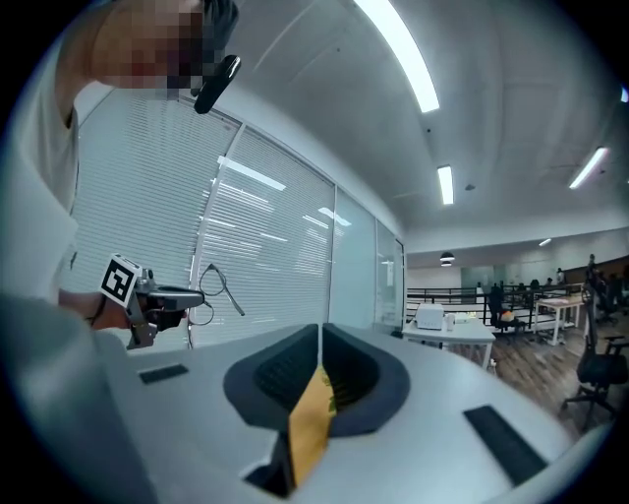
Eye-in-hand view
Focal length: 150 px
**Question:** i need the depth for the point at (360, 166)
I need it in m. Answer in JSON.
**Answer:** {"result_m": 2.19}

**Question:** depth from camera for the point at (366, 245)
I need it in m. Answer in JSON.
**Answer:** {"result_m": 2.03}

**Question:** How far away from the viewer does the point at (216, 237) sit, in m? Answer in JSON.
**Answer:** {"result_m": 0.74}

